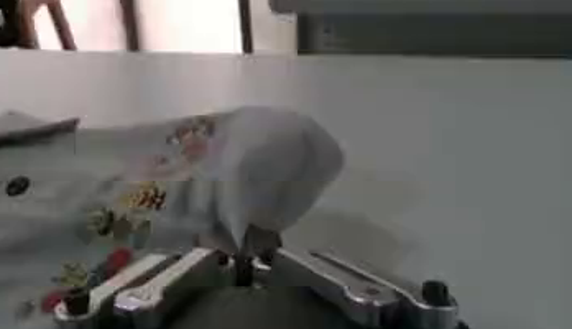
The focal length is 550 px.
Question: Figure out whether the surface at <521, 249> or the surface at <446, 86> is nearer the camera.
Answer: The surface at <521, 249>.

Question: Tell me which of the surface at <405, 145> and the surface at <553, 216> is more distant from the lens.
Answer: The surface at <405, 145>.

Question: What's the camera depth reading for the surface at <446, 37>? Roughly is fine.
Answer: 1359 mm.

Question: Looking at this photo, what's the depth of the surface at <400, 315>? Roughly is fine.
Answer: 142 mm.

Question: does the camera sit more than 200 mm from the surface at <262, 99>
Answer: Yep.

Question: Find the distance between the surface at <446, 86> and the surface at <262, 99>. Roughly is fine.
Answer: 150 mm.

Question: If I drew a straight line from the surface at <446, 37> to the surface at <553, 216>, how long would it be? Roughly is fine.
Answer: 1145 mm.

